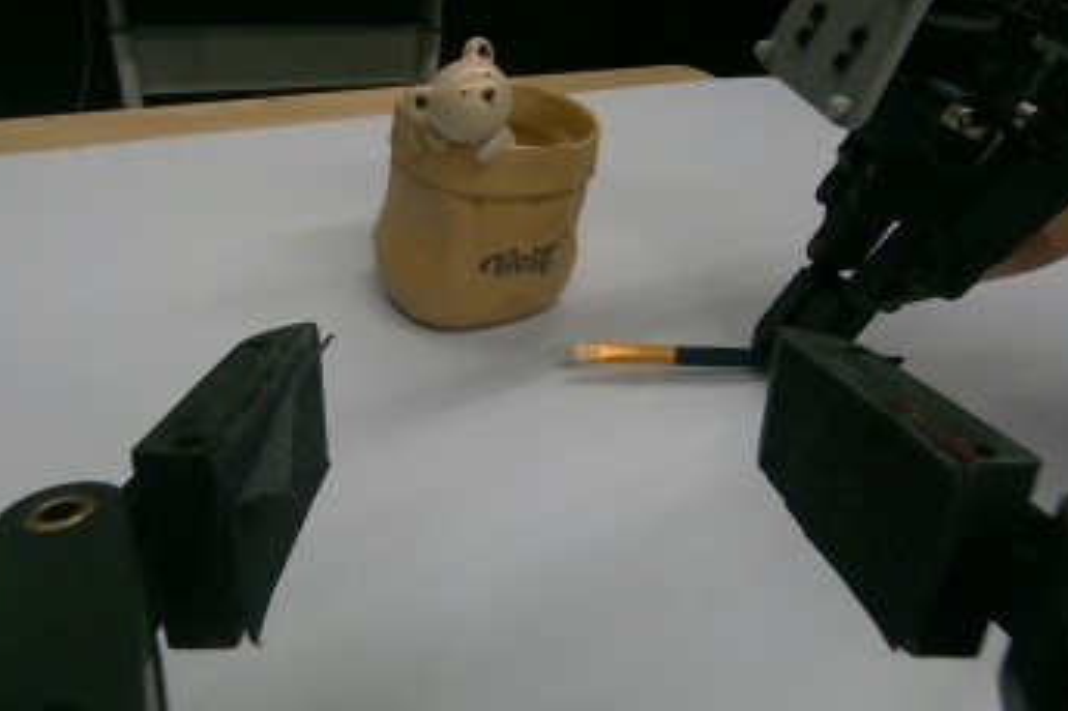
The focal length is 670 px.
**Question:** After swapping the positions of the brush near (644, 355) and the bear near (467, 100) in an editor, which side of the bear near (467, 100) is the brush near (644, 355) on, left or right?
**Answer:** left

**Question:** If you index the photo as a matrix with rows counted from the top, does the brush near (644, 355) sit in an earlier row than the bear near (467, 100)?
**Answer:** no

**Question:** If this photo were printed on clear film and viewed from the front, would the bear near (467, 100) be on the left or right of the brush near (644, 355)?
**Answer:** left

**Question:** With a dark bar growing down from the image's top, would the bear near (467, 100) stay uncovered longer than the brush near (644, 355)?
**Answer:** no

